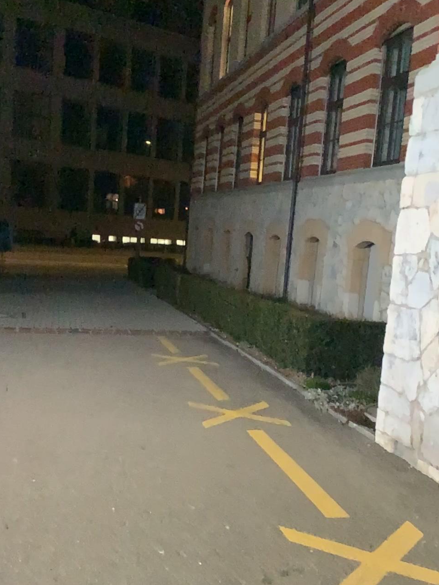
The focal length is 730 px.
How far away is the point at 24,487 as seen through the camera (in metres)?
4.44

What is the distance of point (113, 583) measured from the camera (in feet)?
10.7

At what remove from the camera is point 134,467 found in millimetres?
4950

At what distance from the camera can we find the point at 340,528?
4050 mm

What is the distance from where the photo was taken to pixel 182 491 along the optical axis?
453 cm

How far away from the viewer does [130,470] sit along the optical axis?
487 cm

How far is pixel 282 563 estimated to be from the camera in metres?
3.53
